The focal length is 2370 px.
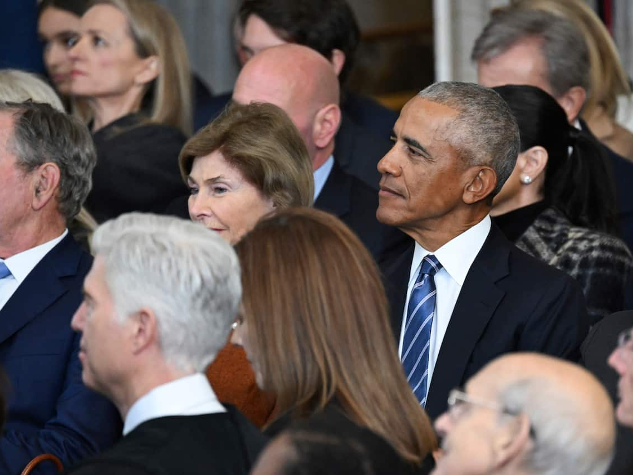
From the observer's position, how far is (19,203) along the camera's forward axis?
7.20 meters

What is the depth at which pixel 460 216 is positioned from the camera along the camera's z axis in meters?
7.11

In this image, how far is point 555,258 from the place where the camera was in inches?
307

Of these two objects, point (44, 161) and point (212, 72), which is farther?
point (212, 72)

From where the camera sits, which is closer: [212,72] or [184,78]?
[184,78]

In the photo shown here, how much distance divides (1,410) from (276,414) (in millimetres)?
913

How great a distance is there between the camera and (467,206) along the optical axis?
7104 millimetres

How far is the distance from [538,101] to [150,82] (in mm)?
2573

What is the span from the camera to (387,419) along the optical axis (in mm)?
4985

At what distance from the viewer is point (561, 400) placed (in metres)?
3.98

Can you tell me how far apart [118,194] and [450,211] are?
255cm

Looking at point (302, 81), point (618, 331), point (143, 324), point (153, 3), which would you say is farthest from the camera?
point (153, 3)

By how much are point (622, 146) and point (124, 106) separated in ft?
7.20

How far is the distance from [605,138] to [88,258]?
378 cm

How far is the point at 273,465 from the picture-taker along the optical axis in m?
3.71

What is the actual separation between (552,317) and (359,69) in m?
7.07

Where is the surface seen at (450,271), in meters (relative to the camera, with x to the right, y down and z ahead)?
(0.39, 0.10, 6.95)

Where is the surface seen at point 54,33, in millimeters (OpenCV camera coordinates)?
(-1243, -966, 11228)

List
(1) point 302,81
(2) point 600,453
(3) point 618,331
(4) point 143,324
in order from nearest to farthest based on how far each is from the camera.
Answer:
(2) point 600,453, (4) point 143,324, (3) point 618,331, (1) point 302,81

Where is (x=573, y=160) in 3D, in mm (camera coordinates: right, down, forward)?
(919, -277, 8497)

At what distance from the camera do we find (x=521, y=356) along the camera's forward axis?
417 cm

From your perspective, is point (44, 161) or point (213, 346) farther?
point (44, 161)

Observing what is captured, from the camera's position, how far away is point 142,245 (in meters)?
4.82
